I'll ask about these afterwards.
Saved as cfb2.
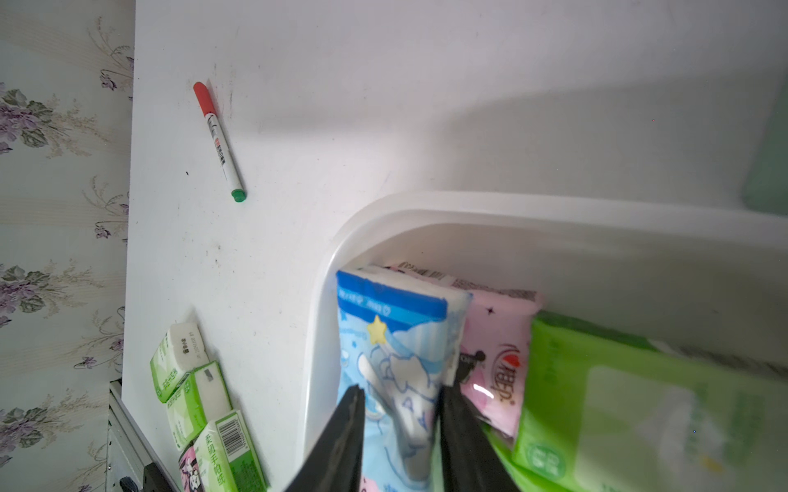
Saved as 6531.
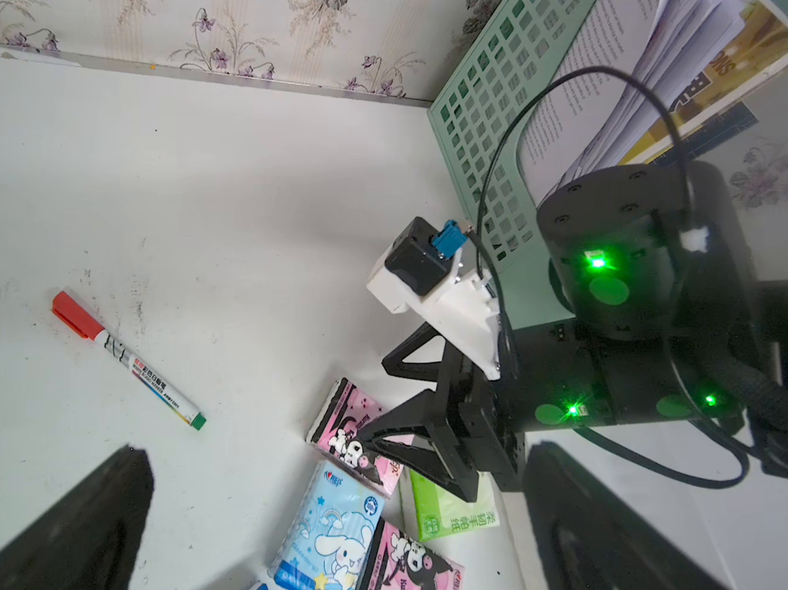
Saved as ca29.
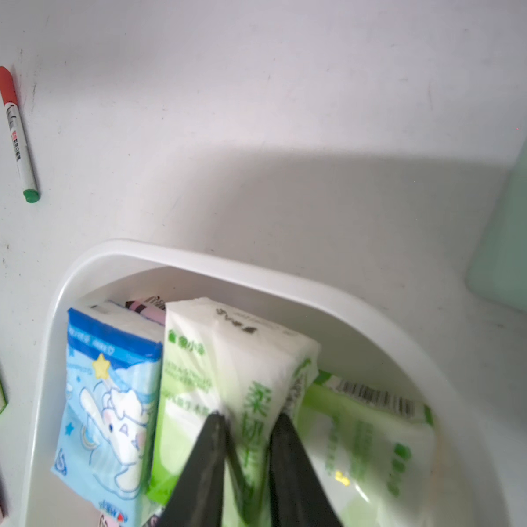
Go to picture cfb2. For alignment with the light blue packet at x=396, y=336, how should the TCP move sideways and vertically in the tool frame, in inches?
right by 0.0 in, up by 1.1 in
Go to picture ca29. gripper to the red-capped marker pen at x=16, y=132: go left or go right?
left
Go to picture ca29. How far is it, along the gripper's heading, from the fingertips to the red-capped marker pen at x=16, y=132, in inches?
8.6 in
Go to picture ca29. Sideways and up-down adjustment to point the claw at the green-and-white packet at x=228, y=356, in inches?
left by 0.2 in, up by 1.0 in
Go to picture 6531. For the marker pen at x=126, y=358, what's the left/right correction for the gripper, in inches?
left by 6.3 in
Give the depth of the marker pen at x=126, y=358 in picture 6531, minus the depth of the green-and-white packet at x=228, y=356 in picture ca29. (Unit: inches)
8.2 in
